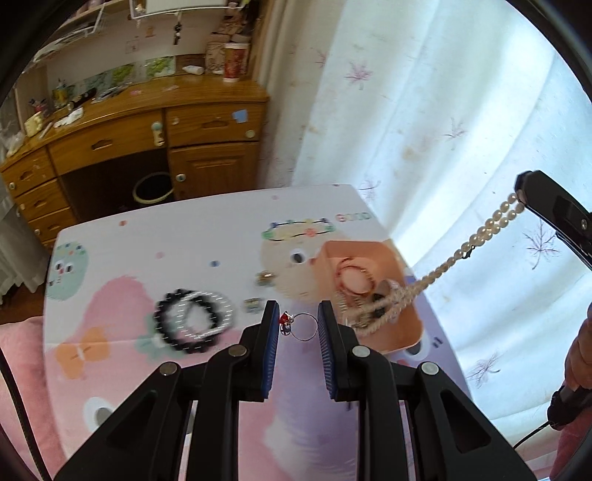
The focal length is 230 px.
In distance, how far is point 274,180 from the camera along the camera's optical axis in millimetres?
748

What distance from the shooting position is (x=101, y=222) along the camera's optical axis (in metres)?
0.31

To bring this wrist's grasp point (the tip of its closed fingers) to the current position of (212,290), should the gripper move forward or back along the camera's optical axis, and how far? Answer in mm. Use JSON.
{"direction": "forward", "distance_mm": 167}

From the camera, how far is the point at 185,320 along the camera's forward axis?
263 millimetres

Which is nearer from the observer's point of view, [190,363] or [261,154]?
[190,363]

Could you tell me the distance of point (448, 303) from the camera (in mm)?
323

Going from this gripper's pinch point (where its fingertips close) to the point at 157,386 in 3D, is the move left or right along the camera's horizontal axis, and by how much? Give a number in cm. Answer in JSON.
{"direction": "left", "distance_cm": 4.5}

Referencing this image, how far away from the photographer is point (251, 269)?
330 millimetres

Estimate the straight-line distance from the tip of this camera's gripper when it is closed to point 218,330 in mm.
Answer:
172

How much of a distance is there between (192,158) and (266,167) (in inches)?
10.89

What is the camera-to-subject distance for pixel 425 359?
0.977ft

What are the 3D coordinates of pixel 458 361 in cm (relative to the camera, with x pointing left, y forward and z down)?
(-30.1, 30.3, 20.4)

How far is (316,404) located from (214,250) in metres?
0.26

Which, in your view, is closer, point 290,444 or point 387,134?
point 290,444

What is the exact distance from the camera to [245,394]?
0.07 meters

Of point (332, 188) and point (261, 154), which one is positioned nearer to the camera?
point (332, 188)

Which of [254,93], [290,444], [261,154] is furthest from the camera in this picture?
[261,154]

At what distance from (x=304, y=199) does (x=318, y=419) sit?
38.2 cm

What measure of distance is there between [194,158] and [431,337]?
867mm

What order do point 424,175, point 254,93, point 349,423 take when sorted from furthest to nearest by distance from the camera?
point 254,93 → point 424,175 → point 349,423

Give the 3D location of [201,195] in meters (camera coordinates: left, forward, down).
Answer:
(0.384, 0.866, -0.230)

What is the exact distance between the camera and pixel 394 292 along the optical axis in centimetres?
29.1

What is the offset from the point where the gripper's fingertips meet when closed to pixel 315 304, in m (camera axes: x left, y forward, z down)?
(-0.030, 0.190, 0.041)

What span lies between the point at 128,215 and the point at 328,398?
437 millimetres

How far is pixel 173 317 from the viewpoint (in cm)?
26.1

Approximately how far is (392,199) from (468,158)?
17.5cm

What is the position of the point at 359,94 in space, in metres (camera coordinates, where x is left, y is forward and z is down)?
(-0.134, 0.380, -0.327)
